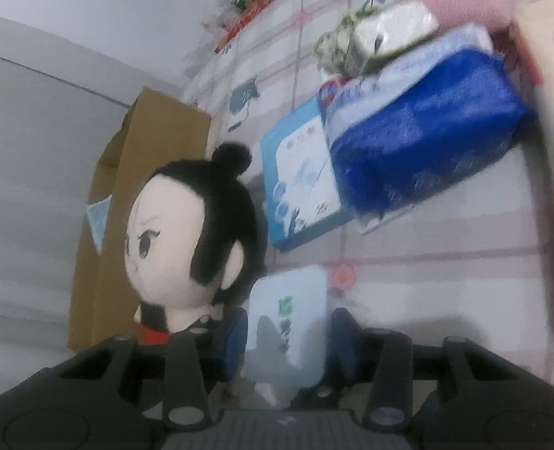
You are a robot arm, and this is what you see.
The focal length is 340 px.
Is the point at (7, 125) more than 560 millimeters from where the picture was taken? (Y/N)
Y

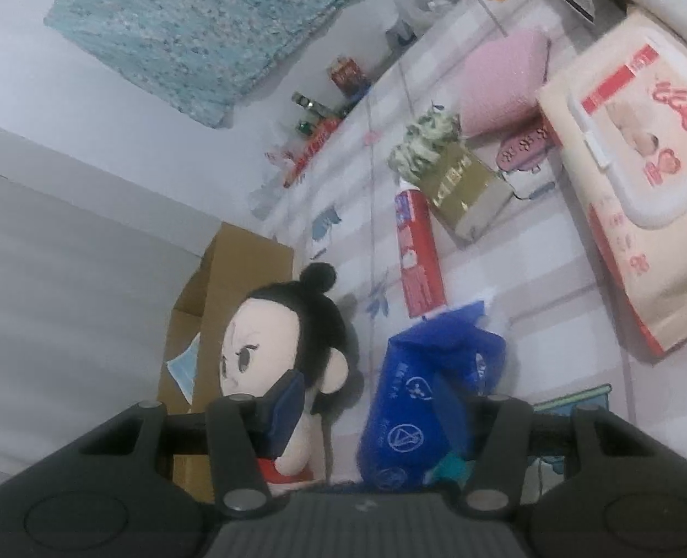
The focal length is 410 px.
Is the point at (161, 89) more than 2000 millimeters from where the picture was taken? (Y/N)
N

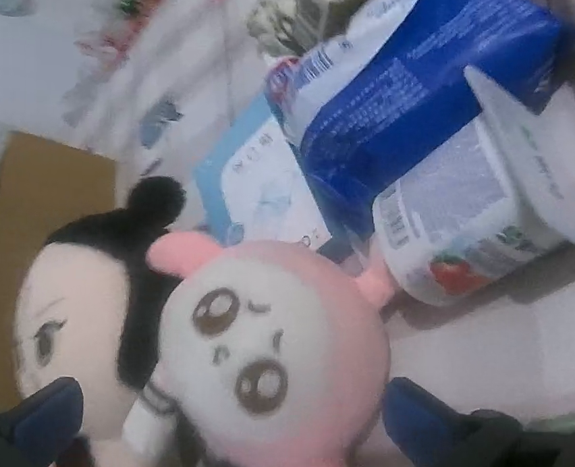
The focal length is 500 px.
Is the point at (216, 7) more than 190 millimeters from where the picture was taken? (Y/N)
Y

